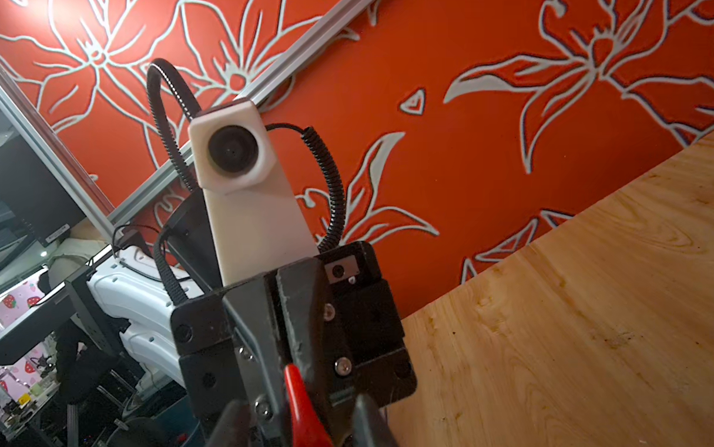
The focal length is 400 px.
- From the camera's viewpoint, is the spot at column 630, row 409 closer in than the spot at column 496, row 6?
Options: Yes | No
- Yes
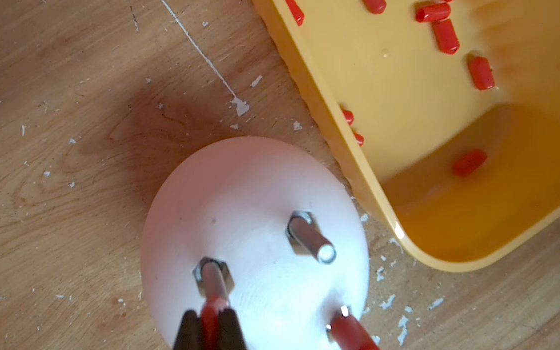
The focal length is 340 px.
- From the camera's viewpoint, is the spot at column 549, row 233 closer in than the spot at column 119, row 347?
Options: No | Yes
- No
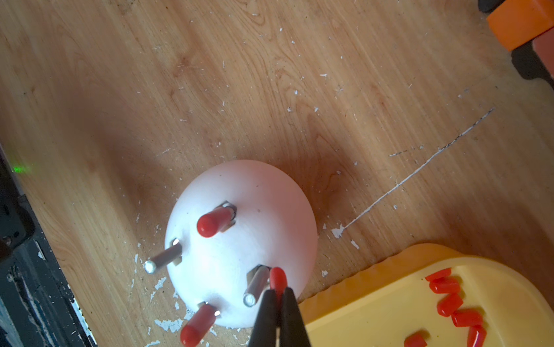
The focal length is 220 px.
- From the camera's viewpoint, is the spot at column 181, row 305 closer in than the spot at column 262, row 198?
Options: No | Yes
- No
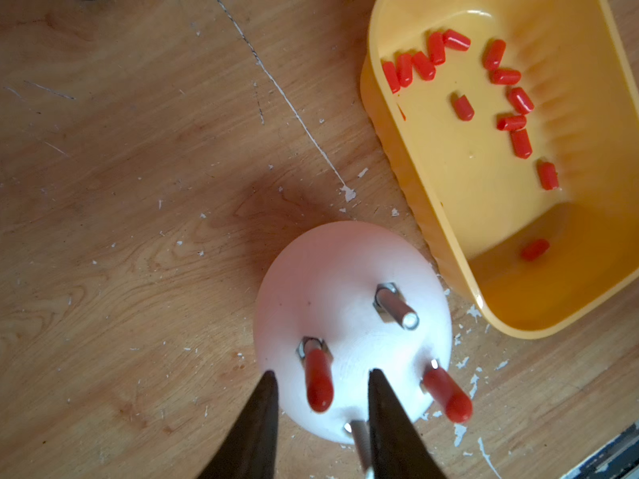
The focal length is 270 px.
- From the camera's viewpoint, is the spot at column 157, row 58 closer in than the spot at column 486, row 127?
Options: Yes | No
- Yes
